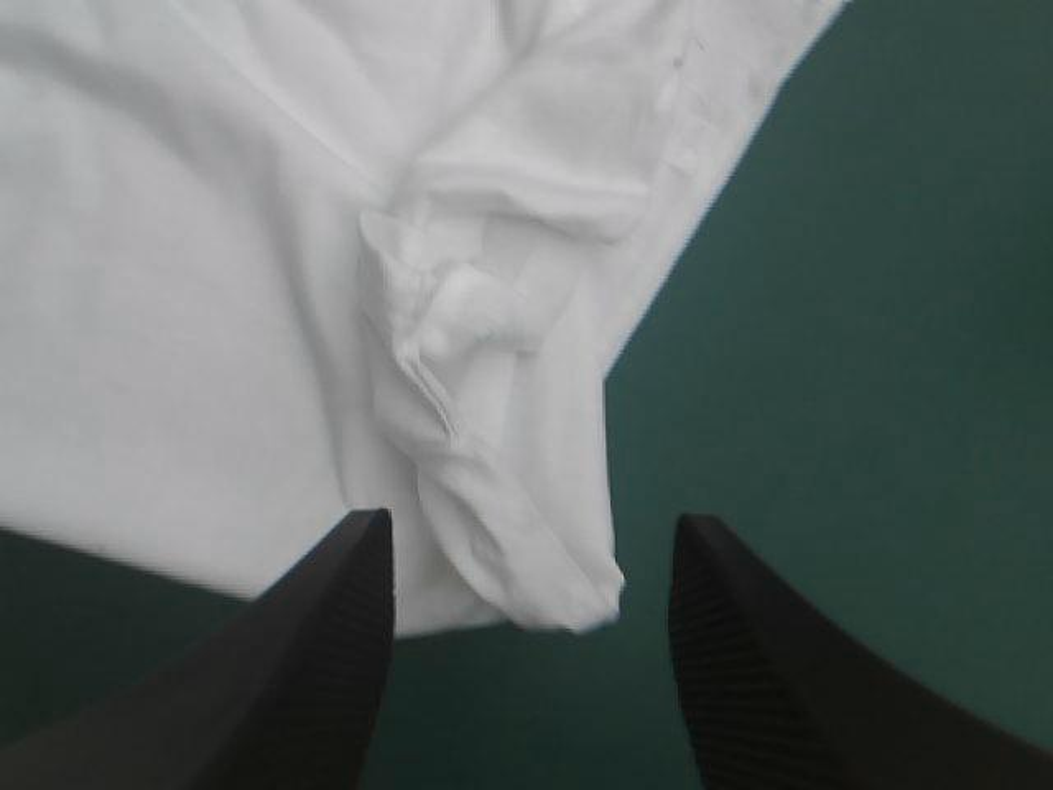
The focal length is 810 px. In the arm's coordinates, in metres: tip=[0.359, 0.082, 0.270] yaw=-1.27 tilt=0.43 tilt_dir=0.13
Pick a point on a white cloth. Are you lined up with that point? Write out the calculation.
White cloth: at (338, 254)
Going straight down, the gripper lands at: (488, 474)
Error right in the image ~ -0.058 m
Error up in the image ~ 0.080 m
Image right, in the arm's axes = (cos(yaw), sin(yaw)) = (cos(-1.27), sin(-1.27)) = (0.296, -0.955)
Image up, in the arm's axes = (-sin(yaw), cos(yaw)) = (0.955, 0.296)
Move = error right * image right + error up * image up = -0.058 * (0.296, -0.955) + 0.080 * (0.955, 0.296) = (0.059, 0.079) m
Goal = tip + move = (0.359, 0.082) + (0.059, 0.079) = (0.418, 0.161) m
Distance to move = sqrt(0.059**2 + 0.079**2) = 0.099 m
Lined up (within 0.02 m)? 0.099 >= 0.02, so no
